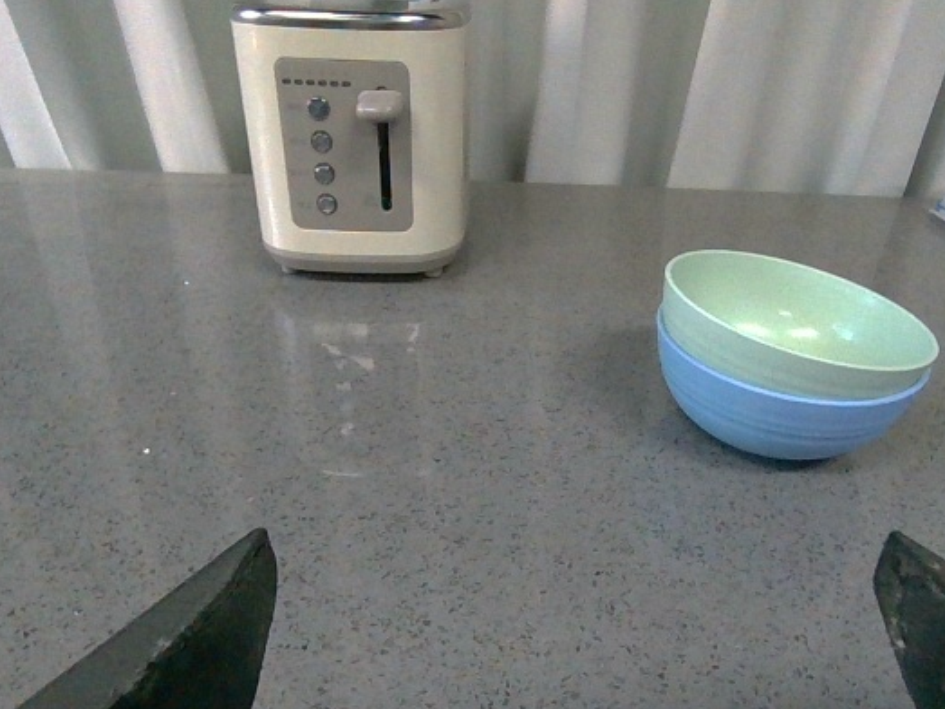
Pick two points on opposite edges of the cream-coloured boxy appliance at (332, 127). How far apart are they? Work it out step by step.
Real size ≈ 14.4 cm
Edge pixels: (249, 127), (466, 129)
Size in pixels = √((466 - 249)² + (129 - 127)²) = 217 px
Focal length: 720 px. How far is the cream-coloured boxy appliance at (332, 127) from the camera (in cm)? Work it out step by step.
Depth = focal length × real size / size in pixels = 720 × 14.4 / 217 = 47.8 cm
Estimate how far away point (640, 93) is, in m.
0.738
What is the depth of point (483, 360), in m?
0.448
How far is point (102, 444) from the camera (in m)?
0.362
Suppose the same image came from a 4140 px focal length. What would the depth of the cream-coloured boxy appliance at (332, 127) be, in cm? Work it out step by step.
Depth = focal length × real size / size in pixels = 4140 × 14.4 / 217 = 274.7 cm
